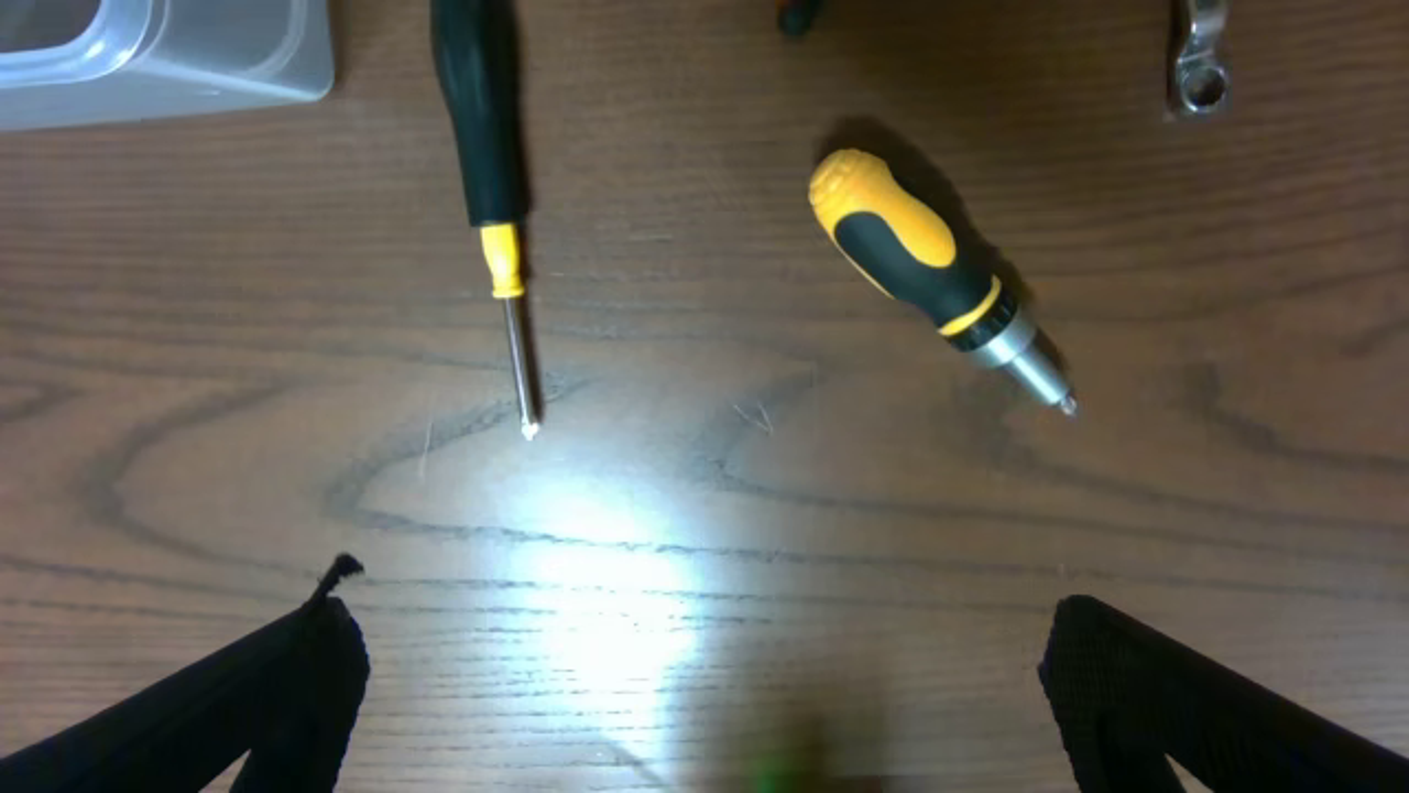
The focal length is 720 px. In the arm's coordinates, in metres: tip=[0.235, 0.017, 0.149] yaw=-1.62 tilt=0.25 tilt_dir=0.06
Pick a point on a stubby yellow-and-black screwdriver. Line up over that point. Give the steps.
Stubby yellow-and-black screwdriver: at (892, 234)
Going straight down, the gripper lands at: (713, 411)
Offset right in the image ≈ 0.053 m
Offset up in the image ≈ 0.060 m
Image right, in the arm's axes = (cos(yaw), sin(yaw)) = (cos(-1.62), sin(-1.62)) = (-0.049, -0.999)
Image up, in the arm's axes = (-sin(yaw), cos(yaw)) = (0.999, -0.049)
Move = offset right × image right + offset up × image up = 0.053 × (-0.049, -0.999) + 0.060 × (0.999, -0.049) = (0.057, -0.056) m
Goal = tip + move = (0.235, 0.017) + (0.057, -0.056) = (0.292, -0.039) m
Length of the move = √(0.057² + (-0.056)²) = 0.080 m
Lined up before moving (within 0.02 m)? 0.080 ≥ 0.02, so no
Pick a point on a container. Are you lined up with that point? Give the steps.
Container: at (104, 58)
Going straight down, the gripper lands at: (713, 411)
Offset right in the image ≈ -0.125 m
Offset up in the image ≈ 0.093 m
Image right, in the arm's axes = (cos(yaw), sin(yaw)) = (cos(-1.62), sin(-1.62)) = (-0.049, -0.999)
Image up, in the arm's axes = (-sin(yaw), cos(yaw)) = (0.999, -0.049)
Move = offset right × image right + offset up × image up = -0.125 × (-0.049, -0.999) + 0.093 × (0.999, -0.049) = (0.099, 0.120) m
Goal = tip + move = (0.235, 0.017) + (0.099, 0.120) = (0.334, 0.137) m
Length of the move = √(0.099² + 0.120²) = 0.156 m
Lined up (within 0.02 m)? 0.156 ≥ 0.02, so no
